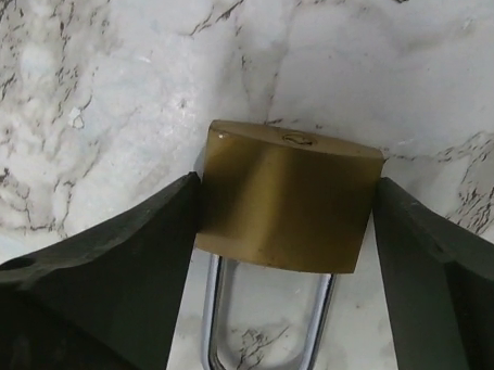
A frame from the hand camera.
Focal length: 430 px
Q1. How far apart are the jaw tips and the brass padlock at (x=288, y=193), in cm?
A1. Approximately 1.7 centimeters.

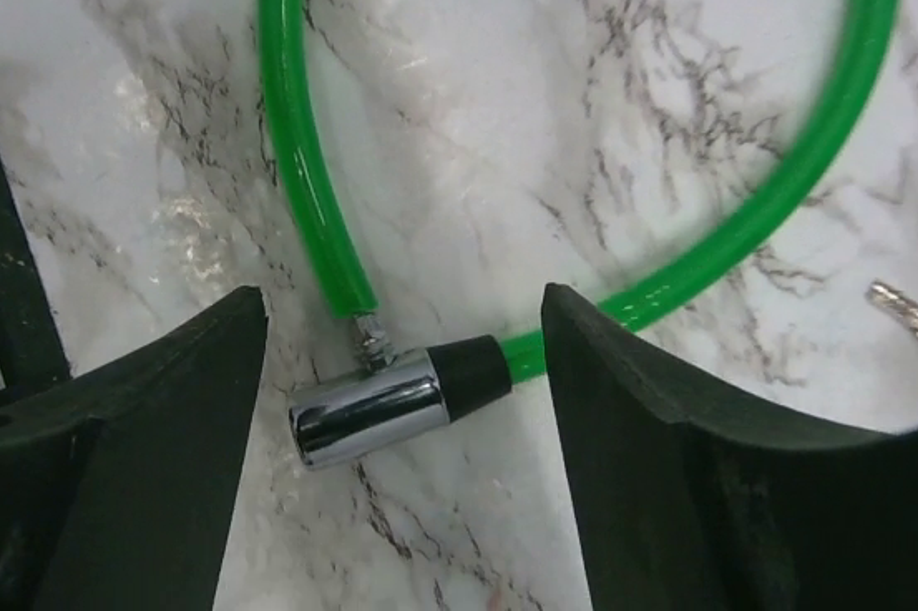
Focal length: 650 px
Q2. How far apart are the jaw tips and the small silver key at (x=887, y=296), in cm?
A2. Approximately 15.7 centimeters.

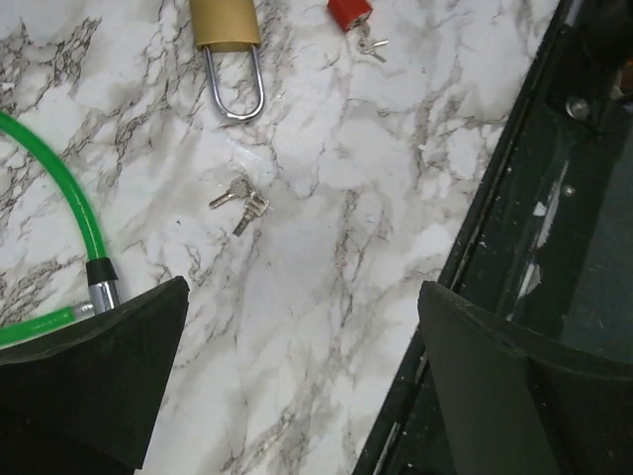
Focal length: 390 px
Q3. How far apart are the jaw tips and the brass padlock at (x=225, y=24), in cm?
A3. Approximately 28.7 centimeters.

